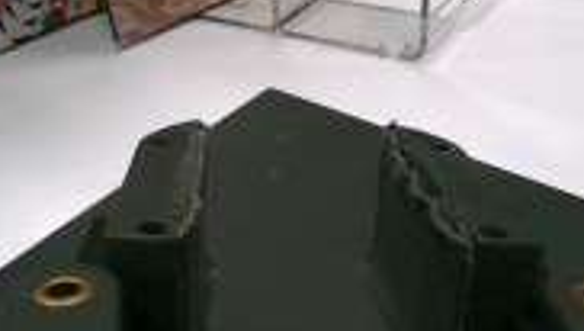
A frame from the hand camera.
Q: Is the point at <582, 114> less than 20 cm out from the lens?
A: No.
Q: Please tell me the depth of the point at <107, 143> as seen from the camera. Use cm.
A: 29.3 cm.
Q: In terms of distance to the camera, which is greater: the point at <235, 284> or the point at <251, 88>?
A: The point at <251, 88>.
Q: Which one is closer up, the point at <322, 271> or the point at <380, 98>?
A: The point at <322, 271>.
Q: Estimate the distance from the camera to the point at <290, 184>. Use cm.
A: 19.8 cm.
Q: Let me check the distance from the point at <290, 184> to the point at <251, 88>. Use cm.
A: 13.1 cm.
